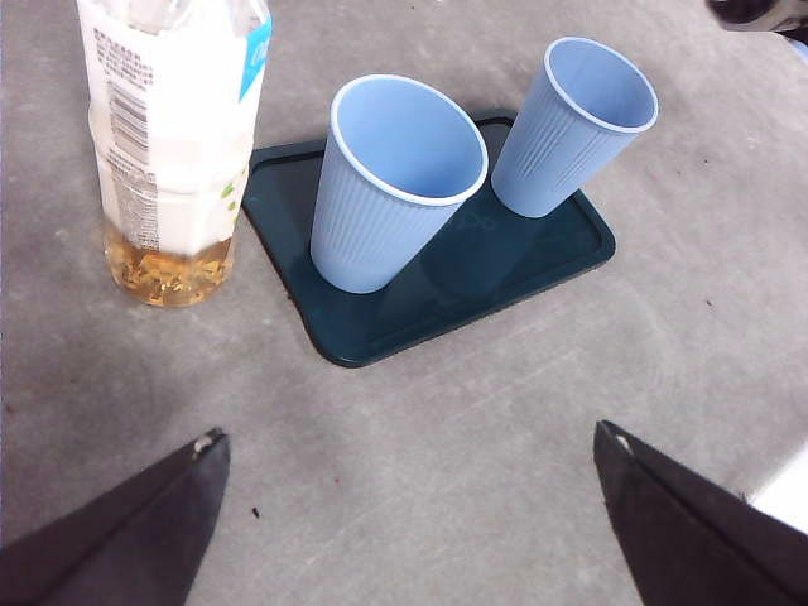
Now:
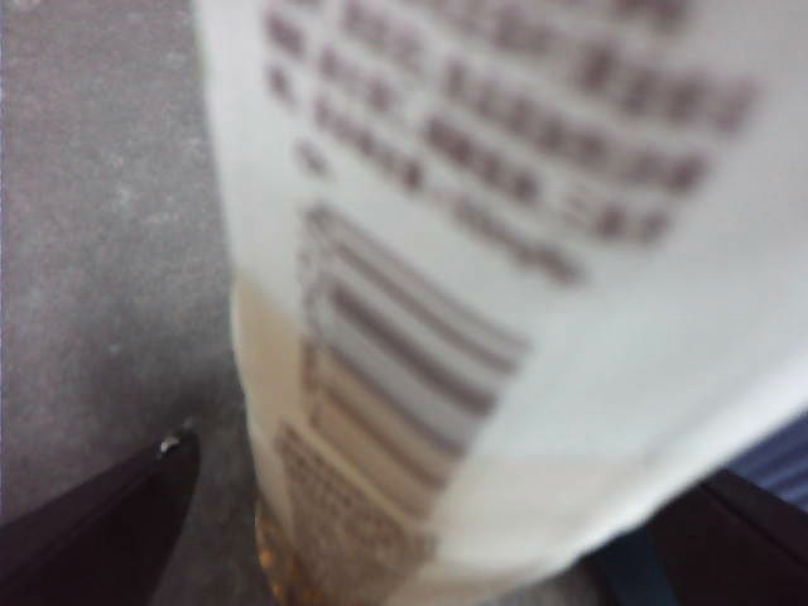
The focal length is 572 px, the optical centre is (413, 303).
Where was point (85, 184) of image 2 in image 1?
out of view
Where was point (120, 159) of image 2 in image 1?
out of view
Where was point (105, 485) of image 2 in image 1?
on the gripper
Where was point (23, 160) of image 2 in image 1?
out of view
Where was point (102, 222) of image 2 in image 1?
out of view
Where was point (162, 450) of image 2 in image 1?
on the gripper
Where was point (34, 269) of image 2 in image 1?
out of view
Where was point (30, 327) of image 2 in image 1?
out of view
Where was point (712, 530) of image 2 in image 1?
on the gripper
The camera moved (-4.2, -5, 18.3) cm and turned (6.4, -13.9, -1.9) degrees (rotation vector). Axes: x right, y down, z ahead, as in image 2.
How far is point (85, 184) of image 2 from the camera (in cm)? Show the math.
In image 1: out of view, so can't triangulate
Depth ≈ 23.2 cm
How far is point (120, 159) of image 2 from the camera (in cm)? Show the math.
In image 1: out of view, so can't triangulate
Depth ≈ 24.2 cm
